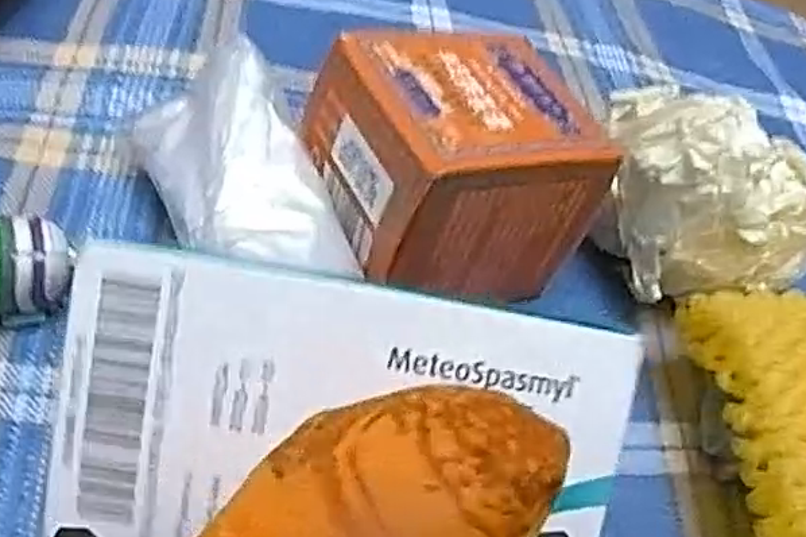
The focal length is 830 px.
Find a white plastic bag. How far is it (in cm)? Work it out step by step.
Position in the image: (240, 170)
Endpoints: (168, 216), (305, 151)
Size in the image = sqrt((305 - 168)**2 + (216 - 151)**2) = 152 px
Real size ~ 3.0 cm
Depth = focal length * real size / size in the image = 830 * 3.0 / 152 = 16.4 cm
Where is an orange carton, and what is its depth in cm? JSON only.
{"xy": [456, 157], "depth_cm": 14.1}
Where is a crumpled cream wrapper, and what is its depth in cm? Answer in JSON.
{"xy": [719, 184], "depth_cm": 16.3}
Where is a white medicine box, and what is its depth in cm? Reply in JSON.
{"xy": [200, 386], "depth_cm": 11.8}
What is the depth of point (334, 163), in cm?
16.1
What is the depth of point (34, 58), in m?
0.20
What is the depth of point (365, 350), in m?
0.12
